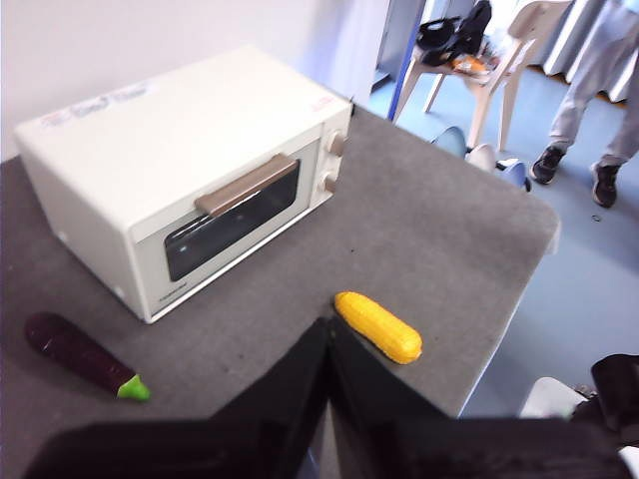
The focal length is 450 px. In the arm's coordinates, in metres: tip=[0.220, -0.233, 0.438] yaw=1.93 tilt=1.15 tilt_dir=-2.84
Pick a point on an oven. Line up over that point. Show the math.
Oven: pixel (151, 149)
Spot straight below the gripper: below the image
Gap right in the image ≈ -0.169 m
Gap up in the image ≈ 0.355 m
Image right, in the arm's axes = (cos(yaw), sin(yaw)) = (cos(1.93), sin(1.93)) = (-0.352, 0.936)
Image up, in the arm's axes = (-sin(yaw), cos(yaw)) = (-0.936, -0.352)
Move = gap right × image right + gap up × image up = -0.169 × (-0.352, 0.936) + 0.355 × (-0.936, -0.352) = (-0.273, -0.283) m
New position = tip + move = (0.220, -0.233) + (-0.273, -0.283) = (-0.053, -0.516) m
Distance to move = √((-0.273)² + (-0.283)²) = 0.393 m
Lined up before moving (within 0.02 m)? 0.393 ≥ 0.02, so no
